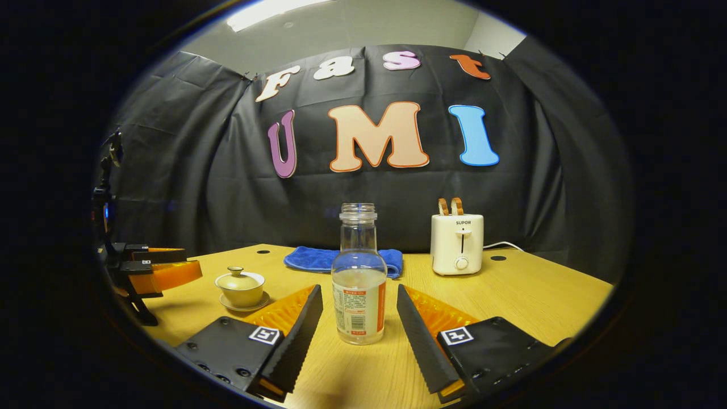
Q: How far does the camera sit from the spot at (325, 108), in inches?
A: The camera sees the spot at (325, 108) at a depth of 26.4 inches.
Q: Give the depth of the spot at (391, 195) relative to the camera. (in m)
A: Along the camera's viewing axis, the spot at (391, 195) is 0.634 metres out.
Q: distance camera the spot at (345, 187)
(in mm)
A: The camera sees the spot at (345, 187) at a depth of 669 millimetres.
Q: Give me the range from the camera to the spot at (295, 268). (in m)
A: Along the camera's viewing axis, the spot at (295, 268) is 0.471 metres out.
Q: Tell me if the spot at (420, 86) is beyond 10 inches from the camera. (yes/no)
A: yes
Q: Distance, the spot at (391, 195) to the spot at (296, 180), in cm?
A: The spot at (296, 180) lies at a distance from the spot at (391, 195) of about 39.4 centimetres.
